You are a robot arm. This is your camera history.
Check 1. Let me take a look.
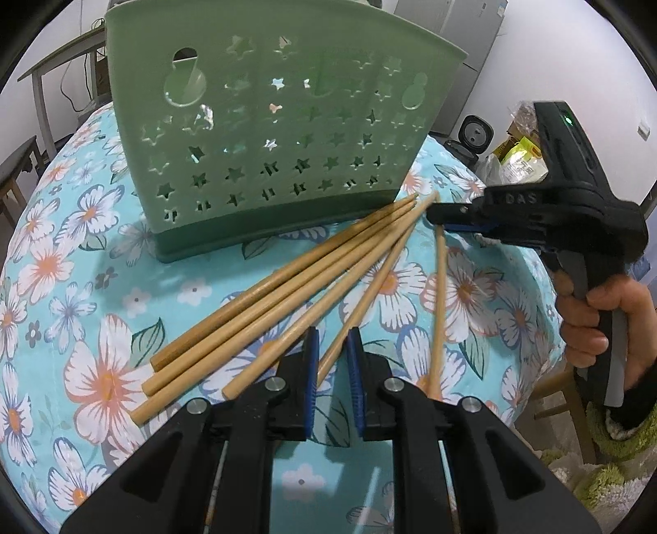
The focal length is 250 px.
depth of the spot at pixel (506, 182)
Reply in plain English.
It's 102.2 cm away.
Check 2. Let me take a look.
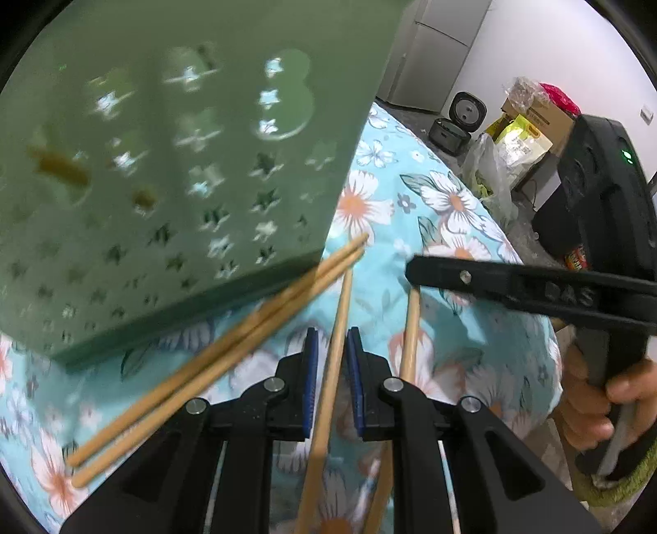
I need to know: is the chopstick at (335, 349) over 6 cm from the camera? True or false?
True
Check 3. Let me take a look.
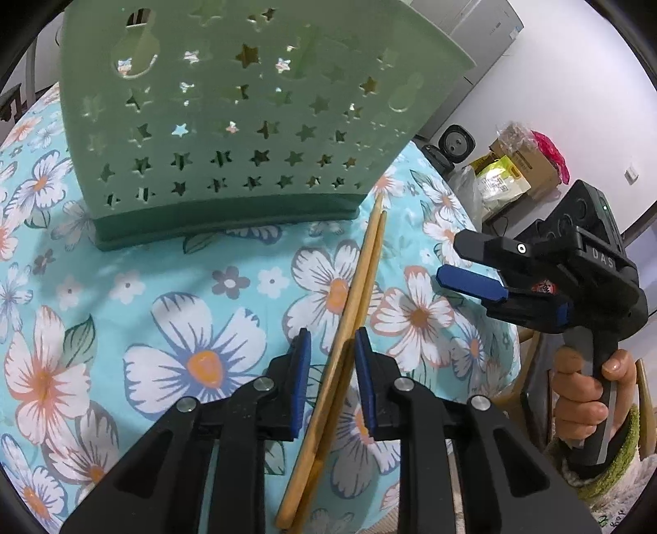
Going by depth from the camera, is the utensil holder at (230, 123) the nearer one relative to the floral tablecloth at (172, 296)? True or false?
True
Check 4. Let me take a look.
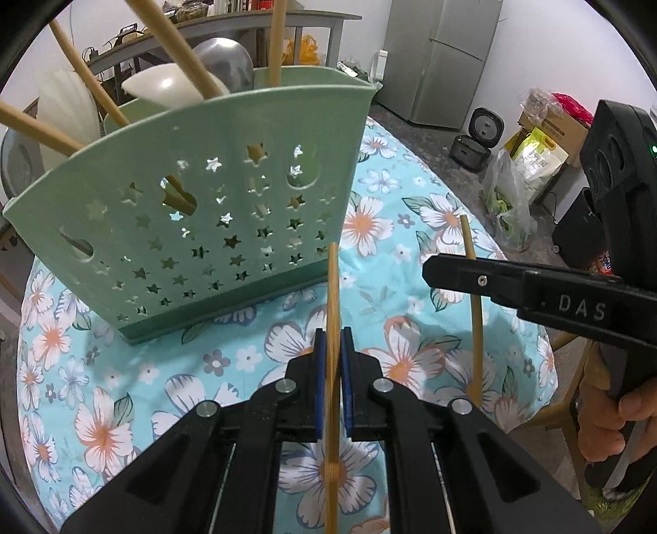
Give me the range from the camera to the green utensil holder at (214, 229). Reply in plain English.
Estimated at 11.4 cm.
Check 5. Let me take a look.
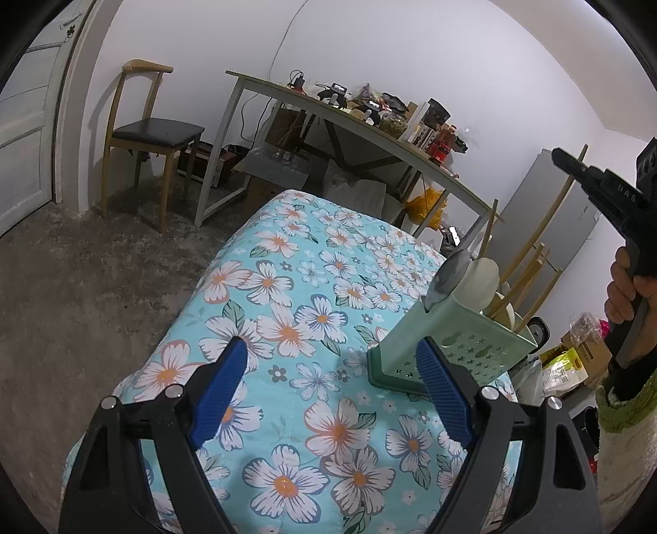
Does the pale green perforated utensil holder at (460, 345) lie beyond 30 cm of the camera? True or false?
False
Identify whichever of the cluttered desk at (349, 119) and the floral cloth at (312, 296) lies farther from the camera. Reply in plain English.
The cluttered desk is the more distant one.
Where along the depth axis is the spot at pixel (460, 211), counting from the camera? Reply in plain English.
I'd say 203.5 cm.
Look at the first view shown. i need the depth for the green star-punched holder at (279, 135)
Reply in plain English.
I'd estimate 10.7 cm.
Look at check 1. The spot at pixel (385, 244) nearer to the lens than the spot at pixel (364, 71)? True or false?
False
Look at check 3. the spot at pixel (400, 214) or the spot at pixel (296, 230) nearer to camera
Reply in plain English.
The closer one is the spot at pixel (296, 230).
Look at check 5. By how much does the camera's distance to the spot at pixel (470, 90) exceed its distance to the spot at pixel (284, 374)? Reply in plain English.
122.1 cm more distance.
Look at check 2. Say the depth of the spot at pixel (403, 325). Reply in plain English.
Maybe 13.6 cm.
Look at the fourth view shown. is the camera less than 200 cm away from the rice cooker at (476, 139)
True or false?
True
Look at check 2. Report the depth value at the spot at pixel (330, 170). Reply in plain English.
8.4 cm from the camera.
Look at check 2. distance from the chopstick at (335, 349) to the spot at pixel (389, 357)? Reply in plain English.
Straight line: 3.0 cm.
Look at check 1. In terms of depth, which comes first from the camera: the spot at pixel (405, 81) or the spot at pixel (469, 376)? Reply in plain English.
The closer one is the spot at pixel (405, 81).
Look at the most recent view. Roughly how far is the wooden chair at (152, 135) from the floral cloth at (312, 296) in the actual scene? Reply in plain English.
Straight line: 93.4 cm.
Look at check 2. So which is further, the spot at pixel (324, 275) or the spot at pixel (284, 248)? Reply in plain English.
The spot at pixel (324, 275) is the farther one.
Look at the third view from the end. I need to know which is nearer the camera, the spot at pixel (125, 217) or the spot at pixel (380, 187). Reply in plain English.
Going with the spot at pixel (125, 217).
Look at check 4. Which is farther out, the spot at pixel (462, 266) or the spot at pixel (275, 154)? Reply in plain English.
The spot at pixel (462, 266), I'd say.
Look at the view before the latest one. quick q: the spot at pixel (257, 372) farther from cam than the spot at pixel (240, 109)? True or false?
True
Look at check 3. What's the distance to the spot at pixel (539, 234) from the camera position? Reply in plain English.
Roughly 112.8 cm from the viewpoint.
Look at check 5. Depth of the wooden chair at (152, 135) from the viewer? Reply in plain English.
It's roughly 68.2 cm from the lens.
